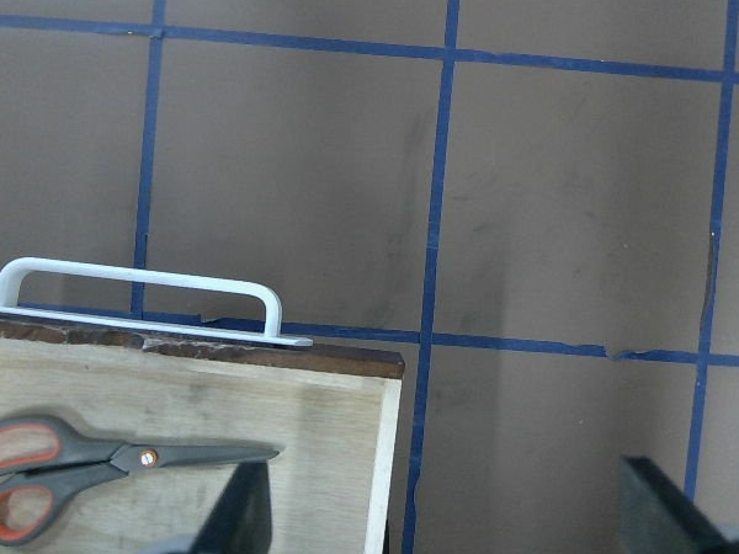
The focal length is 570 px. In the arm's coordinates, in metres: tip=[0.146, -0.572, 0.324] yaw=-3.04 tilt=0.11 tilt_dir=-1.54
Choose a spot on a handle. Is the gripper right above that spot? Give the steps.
Handle: at (15, 272)
Going straight down, the gripper lands at: (409, 337)
Offset right in the picture ≈ -0.235 m
Offset up in the picture ≈ 0.060 m
Picture right, in the arm's axes = (cos(yaw), sin(yaw)) = (cos(-3.04), sin(-3.04)) = (-0.995, -0.101)
Picture up, in the arm's axes = (-sin(yaw), cos(yaw)) = (0.101, -0.995)
Move = offset right × picture right + offset up × picture up = -0.235 × (-0.995, -0.101) + 0.060 × (0.101, -0.995) = (0.240, -0.036) m
New position = tip + move = (0.146, -0.572) + (0.240, -0.036) = (0.386, -0.608) m
Distance to move = √(0.240² + (-0.036)²) = 0.243 m
Lined up (within 0.02 m)? 0.243 ≥ 0.02, so no
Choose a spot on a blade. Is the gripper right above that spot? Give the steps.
Blade: at (136, 458)
Going straight down, the gripper lands at: (409, 337)
Offset right in the picture ≈ -0.177 m
Offset up in the picture ≈ -0.058 m
Picture right, in the arm's axes = (cos(yaw), sin(yaw)) = (cos(-3.04), sin(-3.04)) = (-0.995, -0.101)
Picture up, in the arm's axes = (-sin(yaw), cos(yaw)) = (0.101, -0.995)
Move = offset right × picture right + offset up × picture up = -0.177 × (-0.995, -0.101) + (-0.058) × (0.101, -0.995) = (0.170, 0.076) m
New position = tip + move = (0.146, -0.572) + (0.170, 0.076) = (0.316, -0.496) m
Distance to move = √(0.170² + 0.076²) = 0.186 m
Lined up (within 0.02 m)? 0.186 ≥ 0.02, so no
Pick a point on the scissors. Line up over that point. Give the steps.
Scissors: at (56, 463)
Going straight down, the gripper lands at: (409, 337)
Offset right in the picture ≈ -0.225 m
Offset up in the picture ≈ -0.059 m
Picture right, in the arm's axes = (cos(yaw), sin(yaw)) = (cos(-3.04), sin(-3.04)) = (-0.995, -0.101)
Picture up, in the arm's axes = (-sin(yaw), cos(yaw)) = (0.101, -0.995)
Move = offset right × picture right + offset up × picture up = -0.225 × (-0.995, -0.101) + (-0.059) × (0.101, -0.995) = (0.218, 0.081) m
New position = tip + move = (0.146, -0.572) + (0.218, 0.081) = (0.364, -0.491) m
Distance to move = √(0.218² + 0.081²) = 0.233 m
Lined up before moving (within 0.02 m)? 0.233 ≥ 0.02, so no
